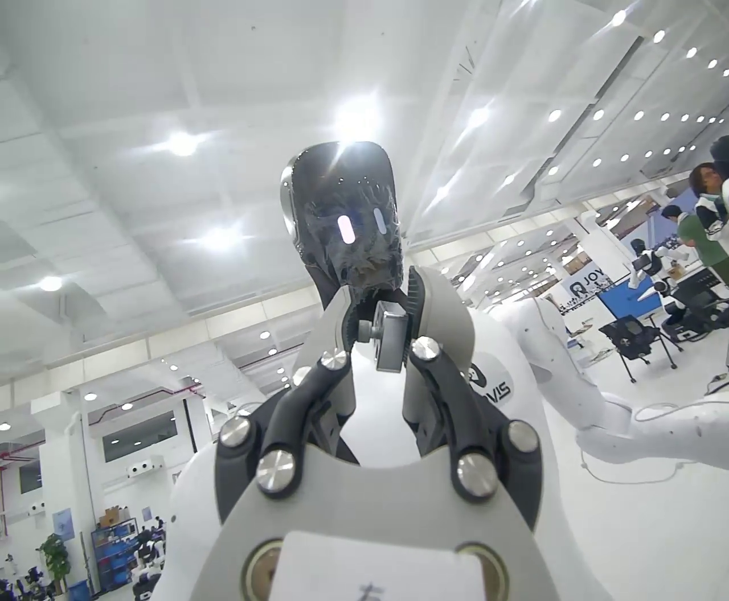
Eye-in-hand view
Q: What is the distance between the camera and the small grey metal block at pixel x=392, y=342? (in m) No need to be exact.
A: 0.1
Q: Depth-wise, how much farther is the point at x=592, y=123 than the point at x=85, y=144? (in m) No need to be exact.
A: 2.6
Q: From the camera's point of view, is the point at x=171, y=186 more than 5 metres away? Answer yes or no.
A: No
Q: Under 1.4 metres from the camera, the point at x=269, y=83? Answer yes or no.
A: No
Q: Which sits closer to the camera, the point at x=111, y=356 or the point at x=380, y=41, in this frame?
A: point at x=380, y=41
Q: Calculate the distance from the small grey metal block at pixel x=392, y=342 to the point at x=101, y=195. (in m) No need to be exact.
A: 4.5
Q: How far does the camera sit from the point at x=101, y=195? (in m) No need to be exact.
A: 3.0
